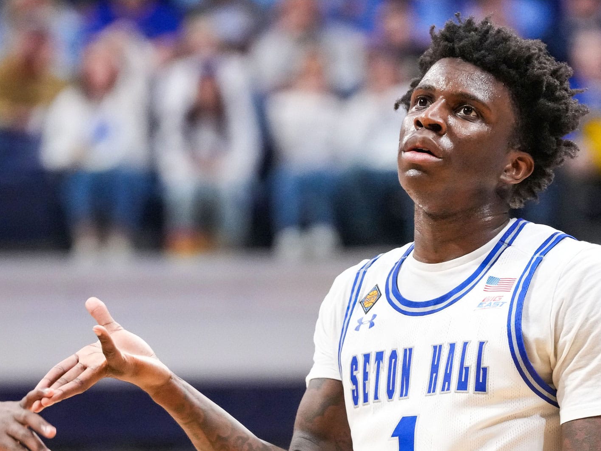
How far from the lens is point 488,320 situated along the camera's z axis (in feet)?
18.6

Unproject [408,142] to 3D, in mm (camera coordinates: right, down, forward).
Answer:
(346, -267, 6219)

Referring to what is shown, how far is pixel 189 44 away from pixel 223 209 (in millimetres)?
1622

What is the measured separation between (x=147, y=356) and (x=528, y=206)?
889cm

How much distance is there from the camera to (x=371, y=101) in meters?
16.2

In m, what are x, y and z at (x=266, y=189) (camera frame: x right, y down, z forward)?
(-0.28, -0.30, 16.12)

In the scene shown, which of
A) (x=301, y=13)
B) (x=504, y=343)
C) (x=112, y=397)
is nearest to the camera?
(x=504, y=343)

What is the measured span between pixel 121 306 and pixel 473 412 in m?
10.3

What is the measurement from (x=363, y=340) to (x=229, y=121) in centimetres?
992

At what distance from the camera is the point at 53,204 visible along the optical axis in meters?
16.0

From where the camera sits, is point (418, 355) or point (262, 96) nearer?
point (418, 355)

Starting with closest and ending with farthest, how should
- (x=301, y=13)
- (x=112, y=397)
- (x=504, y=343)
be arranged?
(x=504, y=343)
(x=112, y=397)
(x=301, y=13)

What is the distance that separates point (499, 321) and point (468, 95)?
0.89 meters

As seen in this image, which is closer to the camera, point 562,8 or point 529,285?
point 529,285

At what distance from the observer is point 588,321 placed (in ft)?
17.4

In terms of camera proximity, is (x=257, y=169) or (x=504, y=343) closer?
(x=504, y=343)

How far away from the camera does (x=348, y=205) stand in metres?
15.8

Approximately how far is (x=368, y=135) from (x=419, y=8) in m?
2.62

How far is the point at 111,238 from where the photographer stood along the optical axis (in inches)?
626

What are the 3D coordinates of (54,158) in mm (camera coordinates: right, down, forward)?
(-2041, -552, 16030)

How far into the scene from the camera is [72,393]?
5574 mm

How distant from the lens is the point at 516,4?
1783cm

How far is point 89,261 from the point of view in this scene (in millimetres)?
15843
